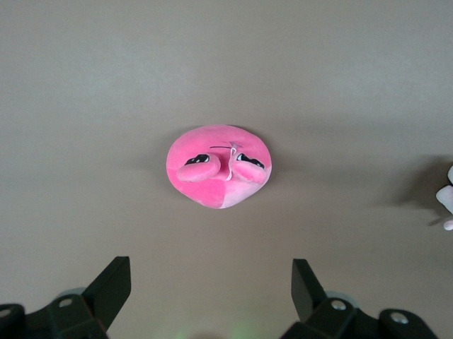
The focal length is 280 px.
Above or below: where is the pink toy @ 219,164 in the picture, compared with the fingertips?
Above
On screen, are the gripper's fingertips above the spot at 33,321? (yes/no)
Yes
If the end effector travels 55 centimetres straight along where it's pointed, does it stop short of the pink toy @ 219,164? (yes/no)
No
